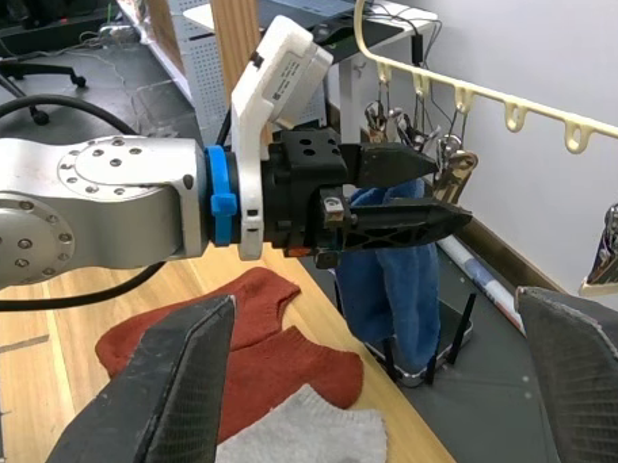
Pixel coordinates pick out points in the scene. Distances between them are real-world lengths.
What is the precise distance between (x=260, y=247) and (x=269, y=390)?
0.217 metres

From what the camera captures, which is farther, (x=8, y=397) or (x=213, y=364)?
(x=8, y=397)

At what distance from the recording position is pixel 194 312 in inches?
3.62

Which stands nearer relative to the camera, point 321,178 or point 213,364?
point 213,364

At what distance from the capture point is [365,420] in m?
0.428

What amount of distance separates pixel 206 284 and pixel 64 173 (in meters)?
0.321

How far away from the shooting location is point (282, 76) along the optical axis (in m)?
0.257

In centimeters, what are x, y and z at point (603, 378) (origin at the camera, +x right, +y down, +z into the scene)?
(4.1, 2.1, 7.2)

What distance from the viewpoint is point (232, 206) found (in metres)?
0.266

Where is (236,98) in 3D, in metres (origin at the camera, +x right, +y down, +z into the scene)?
(-0.036, -0.066, 0.270)

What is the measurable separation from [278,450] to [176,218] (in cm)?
23.1

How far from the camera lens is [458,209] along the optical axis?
1.012 ft

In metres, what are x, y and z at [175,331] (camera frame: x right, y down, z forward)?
(-0.021, 0.016, 0.083)

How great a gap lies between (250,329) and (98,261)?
26.8 cm

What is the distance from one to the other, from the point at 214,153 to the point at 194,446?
0.217m

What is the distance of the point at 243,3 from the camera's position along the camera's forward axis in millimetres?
590

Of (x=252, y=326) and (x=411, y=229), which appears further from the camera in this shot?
(x=252, y=326)

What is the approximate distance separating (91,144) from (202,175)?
56mm

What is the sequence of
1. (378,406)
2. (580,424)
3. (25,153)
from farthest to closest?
(378,406) → (25,153) → (580,424)

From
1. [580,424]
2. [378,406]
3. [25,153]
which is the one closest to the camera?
[580,424]

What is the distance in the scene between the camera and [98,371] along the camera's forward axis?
47.2cm

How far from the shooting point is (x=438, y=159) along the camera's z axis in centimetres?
33.5

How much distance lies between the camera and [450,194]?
1.106 ft
